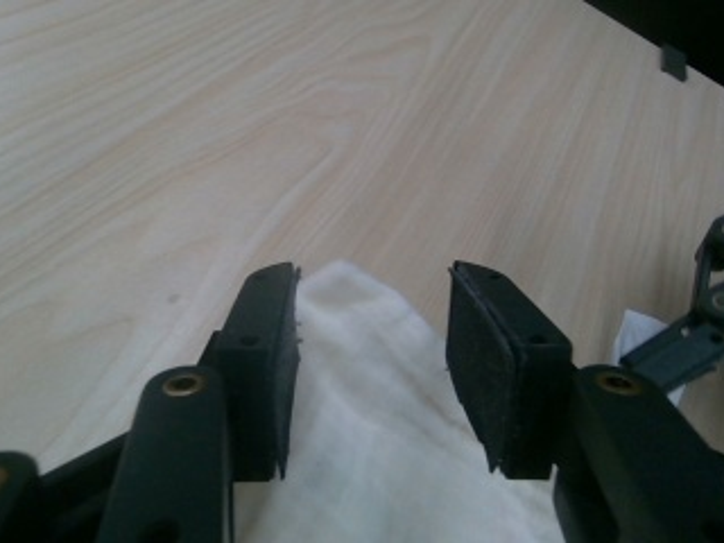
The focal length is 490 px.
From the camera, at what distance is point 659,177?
11.78 inches

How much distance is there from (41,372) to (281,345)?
0.089 meters

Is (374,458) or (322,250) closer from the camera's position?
(374,458)

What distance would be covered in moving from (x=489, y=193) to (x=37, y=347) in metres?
0.192

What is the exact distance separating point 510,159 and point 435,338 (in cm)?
12.2

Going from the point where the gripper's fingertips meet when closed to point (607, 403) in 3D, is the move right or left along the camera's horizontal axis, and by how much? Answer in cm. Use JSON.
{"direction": "right", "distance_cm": 3.1}

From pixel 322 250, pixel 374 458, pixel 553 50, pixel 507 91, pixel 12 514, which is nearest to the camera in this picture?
pixel 12 514

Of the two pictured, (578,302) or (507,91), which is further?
(507,91)

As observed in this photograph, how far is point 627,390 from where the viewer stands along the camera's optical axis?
0.231ft

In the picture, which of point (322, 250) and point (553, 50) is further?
point (553, 50)

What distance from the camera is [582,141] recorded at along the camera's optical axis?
0.952ft

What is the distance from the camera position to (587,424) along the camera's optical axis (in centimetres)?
6.7

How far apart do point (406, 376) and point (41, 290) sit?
0.382 feet

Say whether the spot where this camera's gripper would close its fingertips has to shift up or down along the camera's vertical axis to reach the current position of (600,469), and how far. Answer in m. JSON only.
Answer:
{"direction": "down", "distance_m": 0.018}

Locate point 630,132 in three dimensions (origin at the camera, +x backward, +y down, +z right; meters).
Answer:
(-0.316, -0.086, 0.166)

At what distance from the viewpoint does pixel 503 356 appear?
0.077 metres

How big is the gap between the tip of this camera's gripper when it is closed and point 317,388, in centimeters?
5.2

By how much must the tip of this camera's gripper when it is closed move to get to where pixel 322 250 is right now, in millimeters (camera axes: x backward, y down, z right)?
(-69, -14, -17)

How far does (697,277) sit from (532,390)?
0.114m

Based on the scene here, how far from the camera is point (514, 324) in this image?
0.261 ft

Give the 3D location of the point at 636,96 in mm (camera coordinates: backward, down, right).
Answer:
(-348, -120, 187)

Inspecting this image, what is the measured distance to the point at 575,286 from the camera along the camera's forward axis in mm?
221

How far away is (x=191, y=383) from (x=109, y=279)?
9.5cm

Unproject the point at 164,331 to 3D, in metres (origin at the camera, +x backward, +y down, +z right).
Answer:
(-0.144, 0.018, -0.060)

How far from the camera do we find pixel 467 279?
0.097 meters

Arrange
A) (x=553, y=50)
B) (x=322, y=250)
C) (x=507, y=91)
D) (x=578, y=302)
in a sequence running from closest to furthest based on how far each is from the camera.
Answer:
(x=322, y=250) < (x=578, y=302) < (x=507, y=91) < (x=553, y=50)

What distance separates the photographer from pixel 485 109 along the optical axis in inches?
10.70
